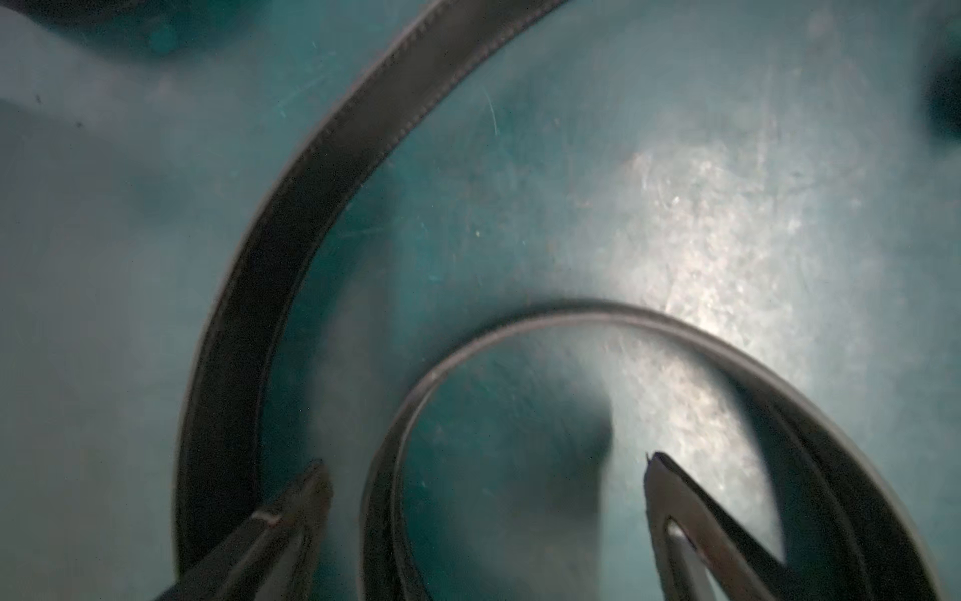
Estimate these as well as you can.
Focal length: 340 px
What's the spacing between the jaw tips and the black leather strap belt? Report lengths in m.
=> 0.115
